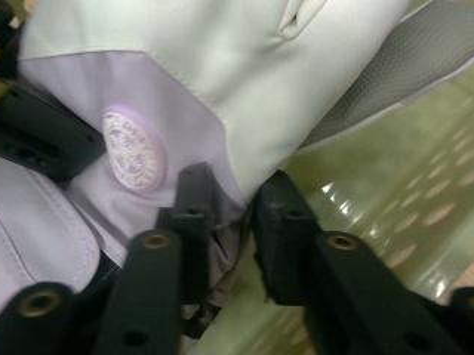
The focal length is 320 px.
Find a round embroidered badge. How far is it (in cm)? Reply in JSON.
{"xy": [134, 151], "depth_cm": 9.3}
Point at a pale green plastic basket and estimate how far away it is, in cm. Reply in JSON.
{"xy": [406, 185], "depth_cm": 14.9}
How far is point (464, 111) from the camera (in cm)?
15.6
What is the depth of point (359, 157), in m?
0.156
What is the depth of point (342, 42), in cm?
7.4
